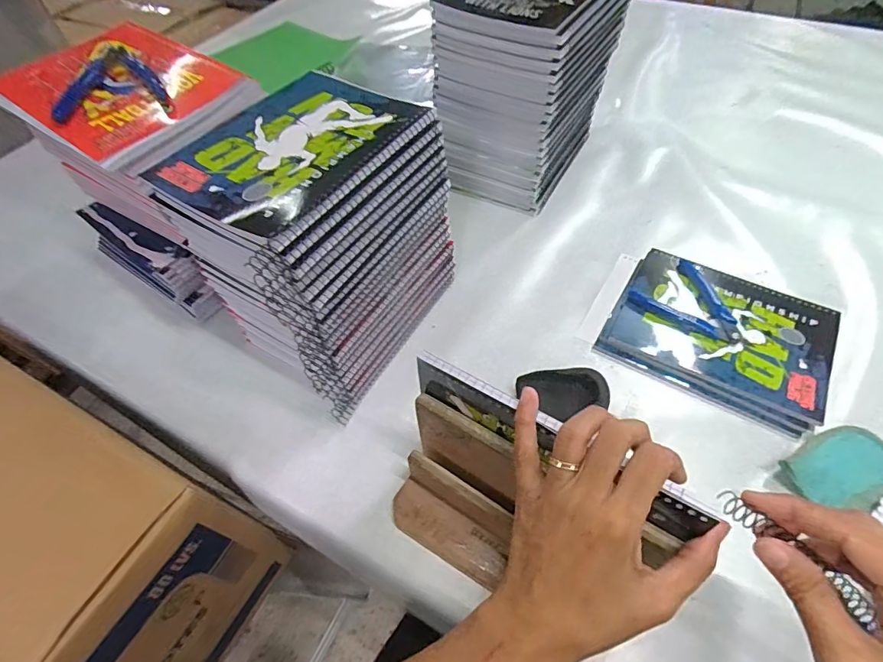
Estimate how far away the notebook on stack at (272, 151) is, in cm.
38.8
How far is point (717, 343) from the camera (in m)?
0.492
